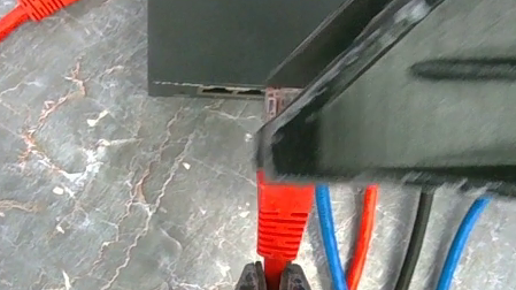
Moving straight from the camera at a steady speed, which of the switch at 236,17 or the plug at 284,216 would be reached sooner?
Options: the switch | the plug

the plug

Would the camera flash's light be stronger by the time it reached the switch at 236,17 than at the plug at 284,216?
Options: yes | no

no

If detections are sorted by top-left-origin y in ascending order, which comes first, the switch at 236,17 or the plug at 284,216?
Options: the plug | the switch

the switch

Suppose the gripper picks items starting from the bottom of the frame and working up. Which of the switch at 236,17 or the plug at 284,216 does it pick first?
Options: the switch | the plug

the plug

